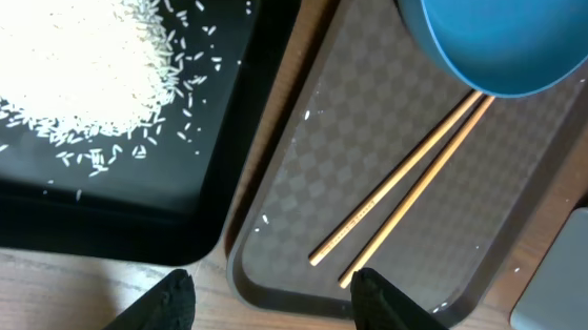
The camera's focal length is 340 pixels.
Could you tell me the side and height adjustment to line the gripper up with the brown tray @ (378, 97)? Answer: Lining up the fingers on the brown tray @ (378, 97) means moving them 8.3 centimeters to the right and 0.5 centimeters up.
how far do the fingers have to go forward to get to the brown tray @ (378, 97) Answer: To be level with the brown tray @ (378, 97), the gripper must still advance 18.6 centimeters.
Where does the black tray @ (146, 217) sit, left or right, with respect to the gripper? Answer: The side of the gripper that the black tray @ (146, 217) is on is the left.
Range to the black tray @ (146, 217)? Answer: Looking through the camera, the black tray @ (146, 217) is about 23.1 centimeters away.
